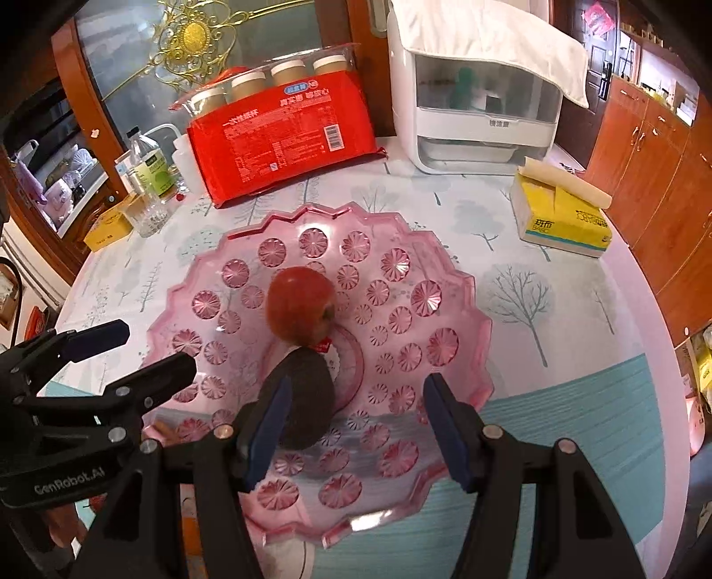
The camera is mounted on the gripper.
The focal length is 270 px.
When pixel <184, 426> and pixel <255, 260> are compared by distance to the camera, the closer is pixel <184, 426>.
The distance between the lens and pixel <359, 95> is 0.332 m.
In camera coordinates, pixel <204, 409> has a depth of 0.189 m.
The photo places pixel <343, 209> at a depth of 0.243 m.
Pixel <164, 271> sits 0.335 m from the camera.
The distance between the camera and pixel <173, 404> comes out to 0.174 m.
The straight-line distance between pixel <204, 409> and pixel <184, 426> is 0.026 m.
